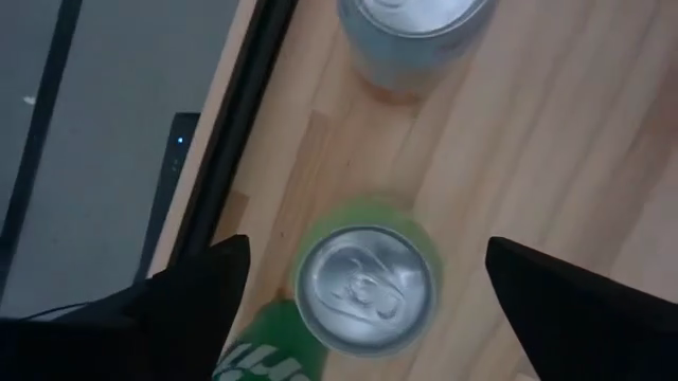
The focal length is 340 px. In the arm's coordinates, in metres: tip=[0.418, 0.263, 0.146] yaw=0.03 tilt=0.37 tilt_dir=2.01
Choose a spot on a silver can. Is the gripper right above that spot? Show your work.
Silver can: at (413, 33)
Going straight down, the gripper lands at: (375, 245)
Offset right in the picture ≈ 0.013 m
Offset up in the picture ≈ 0.081 m
Picture right, in the arm's axes = (cos(yaw), sin(yaw)) = (cos(0.03), sin(0.03)) = (1.000, 0.030)
Picture up, in the arm's axes = (-sin(yaw), cos(yaw)) = (-0.030, 1.000)
Move = offset right · picture right + offset up · picture up = 0.013 · (1.000, 0.030) + 0.081 · (-0.030, 1.000) = (0.011, 0.081) m
New position = tip + move = (0.418, 0.263) + (0.011, 0.081) = (0.429, 0.344) m
Distance to move = √(0.011² + 0.081²) = 0.082 m
Lined up (within 0.02 m)? 0.082 ≥ 0.02, so no
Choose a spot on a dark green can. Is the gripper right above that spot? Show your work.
Dark green can: at (266, 355)
Going straight down, the gripper lands at: (375, 245)
Offset right in the picture ≈ -0.059 m
Offset up in the picture ≈ -0.064 m
Picture right, in the arm's axes = (cos(yaw), sin(yaw)) = (cos(0.03), sin(0.03)) = (1.000, 0.030)
Picture up, in the arm's axes = (-sin(yaw), cos(yaw)) = (-0.030, 1.000)
Move = offset right · picture right + offset up · picture up = -0.059 · (1.000, 0.030) + (-0.064) · (-0.030, 1.000) = (-0.057, -0.066) m
New position = tip + move = (0.418, 0.263) + (-0.057, -0.066) = (0.361, 0.197) m
Distance to move = √((-0.057)² + (-0.066)²) = 0.087 m
Lined up (within 0.02 m)? 0.087 ≥ 0.02, so no
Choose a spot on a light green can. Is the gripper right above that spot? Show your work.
Light green can: at (366, 286)
Going straight down, the gripper lands at: (375, 245)
Offset right in the picture ≈ -0.003 m
Offset up in the picture ≈ -0.015 m
Picture right, in the arm's axes = (cos(yaw), sin(yaw)) = (cos(0.03), sin(0.03)) = (1.000, 0.030)
Picture up, in the arm's axes = (-sin(yaw), cos(yaw)) = (-0.030, 1.000)
Move = offset right · picture right + offset up · picture up = -0.003 · (1.000, 0.030) + (-0.015) · (-0.030, 1.000) = (-0.003, -0.015) m
New position = tip + move = (0.418, 0.263) + (-0.003, -0.015) = (0.415, 0.248) m
Distance to move = √((-0.003)² + (-0.015)²) = 0.015 m
Lined up (within 0.02 m)? 0.015 < 0.02, so yes
